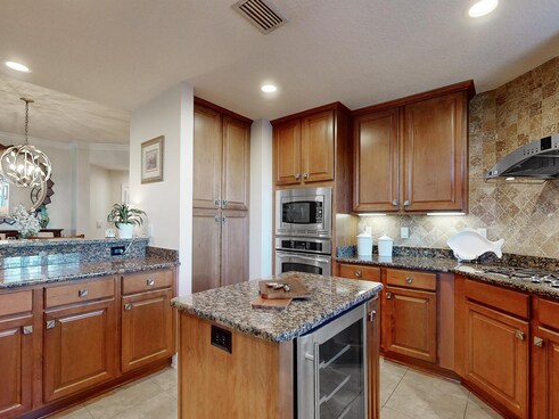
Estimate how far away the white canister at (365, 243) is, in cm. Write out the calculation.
Endpoints: (364, 232), (364, 256)
True size ≈ 25.9 cm
Apparent size = 256 - 232 = 24 px
Focal length ≈ 290 px
Distance from the camera = focal length · true size / apparent size = 290 · 25.9 / 24 = 313.0 cm
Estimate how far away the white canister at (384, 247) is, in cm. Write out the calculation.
Endpoints: (385, 234), (385, 257)
True size ≈ 23.4 cm
Apparent size = 257 - 234 = 23 px
Distance from the camera = focal length · true size / apparent size = 290 · 23.4 / 23 = 295.0 cm
